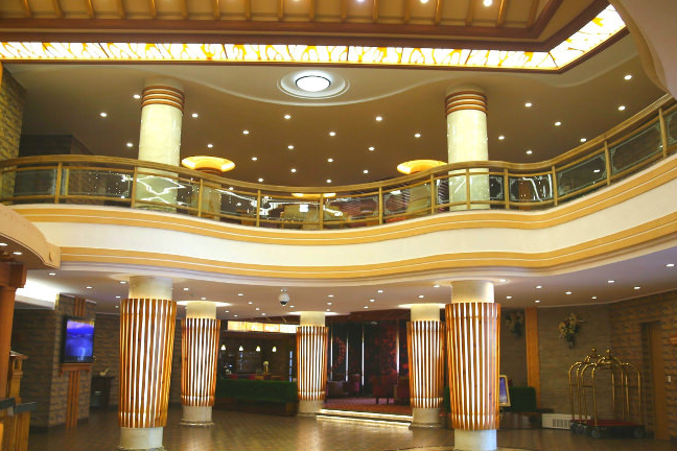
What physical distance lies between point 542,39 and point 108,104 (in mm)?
10050

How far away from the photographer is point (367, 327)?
2577cm

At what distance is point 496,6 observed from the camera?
38.0 feet

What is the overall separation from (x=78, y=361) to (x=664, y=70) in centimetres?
1471

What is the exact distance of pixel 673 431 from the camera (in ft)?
41.6

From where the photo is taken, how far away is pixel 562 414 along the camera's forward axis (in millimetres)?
15190

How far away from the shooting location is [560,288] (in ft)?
40.5

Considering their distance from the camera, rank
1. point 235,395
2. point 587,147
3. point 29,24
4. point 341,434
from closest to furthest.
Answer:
point 587,147 → point 29,24 → point 341,434 → point 235,395

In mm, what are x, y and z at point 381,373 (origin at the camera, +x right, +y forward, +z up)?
(1774, 24861, -6052)

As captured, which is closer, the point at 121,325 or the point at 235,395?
the point at 121,325

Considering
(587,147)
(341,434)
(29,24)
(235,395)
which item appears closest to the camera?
(587,147)

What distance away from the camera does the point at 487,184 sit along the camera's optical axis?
10990 millimetres

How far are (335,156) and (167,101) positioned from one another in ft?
21.7

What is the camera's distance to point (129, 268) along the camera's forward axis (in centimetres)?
1071

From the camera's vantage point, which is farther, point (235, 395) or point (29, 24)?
point (235, 395)

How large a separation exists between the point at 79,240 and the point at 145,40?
413 cm

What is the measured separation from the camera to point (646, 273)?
10.2m

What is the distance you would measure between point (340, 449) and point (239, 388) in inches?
329

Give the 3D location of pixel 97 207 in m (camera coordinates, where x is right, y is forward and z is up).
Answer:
(-4.17, 10.63, 0.31)

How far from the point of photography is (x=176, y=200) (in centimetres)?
1137

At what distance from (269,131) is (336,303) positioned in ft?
16.8

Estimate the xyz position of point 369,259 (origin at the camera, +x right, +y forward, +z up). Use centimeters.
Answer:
(60, 1183, -66)

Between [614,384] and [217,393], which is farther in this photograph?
[217,393]
